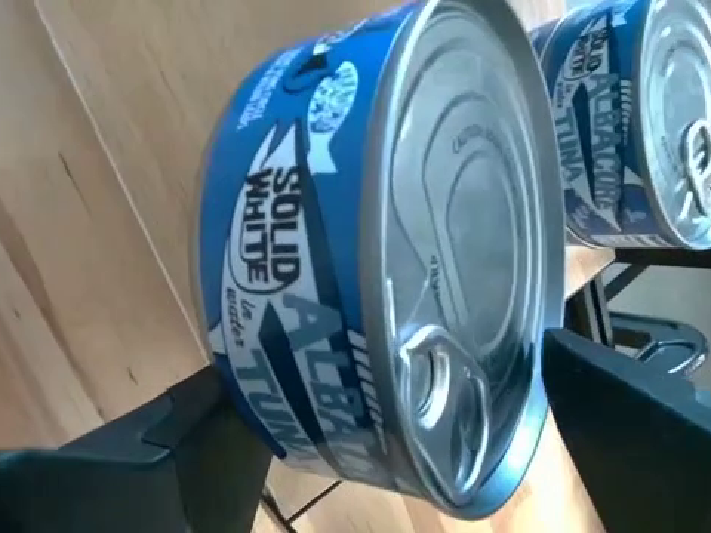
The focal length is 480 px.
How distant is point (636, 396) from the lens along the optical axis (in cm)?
7.2

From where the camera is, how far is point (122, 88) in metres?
0.157

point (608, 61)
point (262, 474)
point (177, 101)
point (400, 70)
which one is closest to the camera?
point (400, 70)

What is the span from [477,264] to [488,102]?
1.28 inches

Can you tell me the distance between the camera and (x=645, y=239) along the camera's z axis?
14.1 centimetres

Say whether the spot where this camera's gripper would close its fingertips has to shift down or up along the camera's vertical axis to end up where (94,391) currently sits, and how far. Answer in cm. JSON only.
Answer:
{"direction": "down", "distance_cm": 2.1}

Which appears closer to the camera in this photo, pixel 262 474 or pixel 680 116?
pixel 262 474

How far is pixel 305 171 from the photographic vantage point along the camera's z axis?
6.5 centimetres

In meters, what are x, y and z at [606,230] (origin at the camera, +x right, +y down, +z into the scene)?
(0.077, -0.011, 0.144)

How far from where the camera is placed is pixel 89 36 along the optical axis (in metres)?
0.152

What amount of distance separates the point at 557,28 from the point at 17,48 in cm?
15.9

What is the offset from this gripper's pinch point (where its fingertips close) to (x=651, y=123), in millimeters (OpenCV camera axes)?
(64, -57, 17)

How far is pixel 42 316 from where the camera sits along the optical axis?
0.148m

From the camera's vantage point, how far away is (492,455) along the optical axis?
3.83 inches

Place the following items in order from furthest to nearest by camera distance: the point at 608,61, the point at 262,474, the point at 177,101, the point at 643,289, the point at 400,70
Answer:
1. the point at 643,289
2. the point at 177,101
3. the point at 608,61
4. the point at 262,474
5. the point at 400,70

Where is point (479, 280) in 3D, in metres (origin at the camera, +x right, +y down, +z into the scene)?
(0.025, 0.003, 0.095)

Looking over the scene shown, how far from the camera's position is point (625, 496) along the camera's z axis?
7.5cm

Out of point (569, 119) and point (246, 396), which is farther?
point (569, 119)

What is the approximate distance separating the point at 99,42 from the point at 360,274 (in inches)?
5.58

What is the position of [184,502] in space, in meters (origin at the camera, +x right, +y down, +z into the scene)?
(-0.022, 0.030, 0.062)

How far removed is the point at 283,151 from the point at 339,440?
4.4cm

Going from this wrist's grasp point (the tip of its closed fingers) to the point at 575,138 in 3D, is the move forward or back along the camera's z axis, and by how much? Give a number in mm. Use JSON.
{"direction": "forward", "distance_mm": 25}

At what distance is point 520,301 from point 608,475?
4.0cm

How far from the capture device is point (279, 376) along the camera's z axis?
71 mm

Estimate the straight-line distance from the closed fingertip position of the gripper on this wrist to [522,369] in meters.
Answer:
0.023

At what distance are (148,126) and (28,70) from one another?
0.034 m

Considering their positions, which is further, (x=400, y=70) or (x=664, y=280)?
(x=664, y=280)
